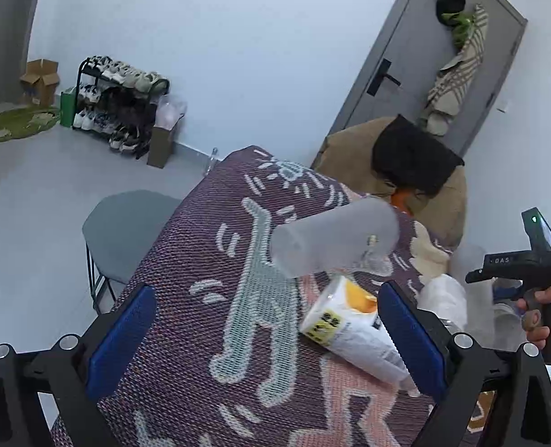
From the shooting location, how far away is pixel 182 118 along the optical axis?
164.0 centimetres

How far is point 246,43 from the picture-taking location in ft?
4.388

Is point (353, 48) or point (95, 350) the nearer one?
point (95, 350)

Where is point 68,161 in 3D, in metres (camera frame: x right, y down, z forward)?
(-1.234, -0.352, 1.294)

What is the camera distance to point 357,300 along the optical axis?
21.4cm

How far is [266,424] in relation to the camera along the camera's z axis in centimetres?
16.4

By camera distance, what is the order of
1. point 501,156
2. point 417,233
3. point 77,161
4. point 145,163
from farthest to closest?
point 145,163, point 77,161, point 501,156, point 417,233

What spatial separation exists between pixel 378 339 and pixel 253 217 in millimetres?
199

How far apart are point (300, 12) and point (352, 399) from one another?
1652 mm

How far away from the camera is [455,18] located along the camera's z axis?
0.986m

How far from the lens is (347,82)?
1409mm

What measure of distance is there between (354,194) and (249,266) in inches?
9.97

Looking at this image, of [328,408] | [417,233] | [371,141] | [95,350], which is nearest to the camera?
[95,350]

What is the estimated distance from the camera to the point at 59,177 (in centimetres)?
118.3

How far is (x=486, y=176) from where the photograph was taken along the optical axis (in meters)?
1.268

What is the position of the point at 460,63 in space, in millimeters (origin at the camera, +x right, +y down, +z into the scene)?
(1055, -869, 1104)

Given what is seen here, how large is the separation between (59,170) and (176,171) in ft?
2.486

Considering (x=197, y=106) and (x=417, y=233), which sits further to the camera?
(x=197, y=106)

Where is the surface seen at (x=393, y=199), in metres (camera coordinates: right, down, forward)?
(0.424, -0.081, 0.933)

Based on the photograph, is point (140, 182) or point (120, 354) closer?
point (120, 354)

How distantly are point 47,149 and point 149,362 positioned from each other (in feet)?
6.022

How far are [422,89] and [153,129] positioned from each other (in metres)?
1.632

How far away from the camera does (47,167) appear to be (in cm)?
118.3
